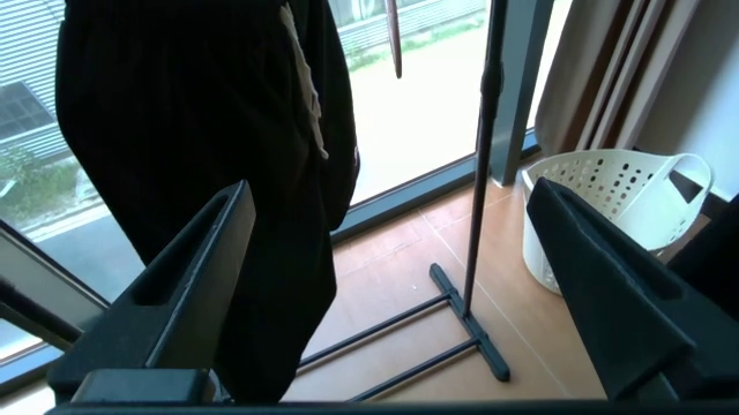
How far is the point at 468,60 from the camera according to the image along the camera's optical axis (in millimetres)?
1165

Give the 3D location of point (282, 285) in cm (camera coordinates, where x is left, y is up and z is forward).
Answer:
(11.4, -10.2, 50.1)

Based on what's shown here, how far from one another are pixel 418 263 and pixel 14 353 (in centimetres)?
147.3

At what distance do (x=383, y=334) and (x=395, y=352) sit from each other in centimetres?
6.4

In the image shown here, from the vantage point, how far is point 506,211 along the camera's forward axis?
4.474ft

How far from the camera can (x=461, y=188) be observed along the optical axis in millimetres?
1456

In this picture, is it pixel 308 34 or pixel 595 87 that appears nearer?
pixel 308 34

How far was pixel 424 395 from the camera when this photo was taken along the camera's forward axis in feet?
3.352

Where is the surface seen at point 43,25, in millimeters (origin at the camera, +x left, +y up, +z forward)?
(576, 326, 652)

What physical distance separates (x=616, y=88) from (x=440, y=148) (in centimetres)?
56.2

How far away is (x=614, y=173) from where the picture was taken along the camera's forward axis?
1097 mm

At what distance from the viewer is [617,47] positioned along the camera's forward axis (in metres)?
1.042

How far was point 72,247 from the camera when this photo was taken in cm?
101.9

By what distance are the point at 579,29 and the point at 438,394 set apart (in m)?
1.110

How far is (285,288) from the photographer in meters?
0.507

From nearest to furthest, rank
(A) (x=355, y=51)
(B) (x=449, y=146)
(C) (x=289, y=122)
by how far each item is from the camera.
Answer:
(C) (x=289, y=122) < (A) (x=355, y=51) < (B) (x=449, y=146)

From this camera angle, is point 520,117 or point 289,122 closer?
point 289,122

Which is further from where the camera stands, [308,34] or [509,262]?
[509,262]

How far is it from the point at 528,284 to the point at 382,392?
559 mm

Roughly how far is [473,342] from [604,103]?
836 mm

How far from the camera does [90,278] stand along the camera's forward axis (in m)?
1.116

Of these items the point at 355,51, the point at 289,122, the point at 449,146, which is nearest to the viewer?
the point at 289,122

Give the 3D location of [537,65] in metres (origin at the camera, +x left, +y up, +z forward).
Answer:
(-0.495, 0.421, 1.081)
